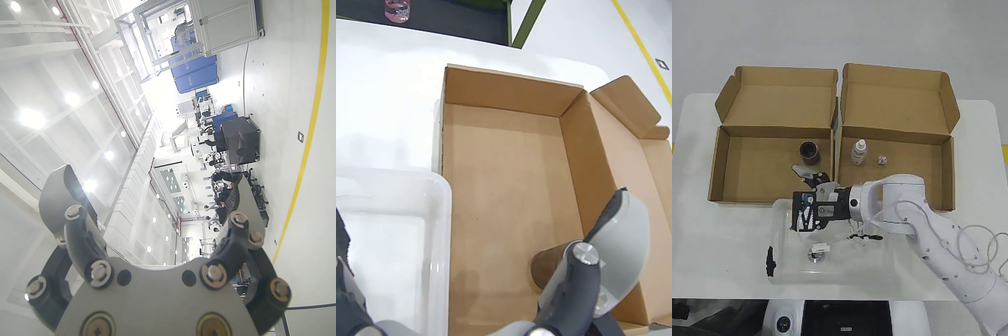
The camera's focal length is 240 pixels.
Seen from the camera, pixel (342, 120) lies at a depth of 30.0 centimetres.
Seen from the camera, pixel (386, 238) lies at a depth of 25.3 centimetres.
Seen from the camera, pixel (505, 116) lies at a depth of 39.3 centimetres.
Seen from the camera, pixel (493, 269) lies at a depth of 27.8 centimetres.
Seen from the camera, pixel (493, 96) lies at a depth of 36.9 centimetres.
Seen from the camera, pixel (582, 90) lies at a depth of 38.5 centimetres.
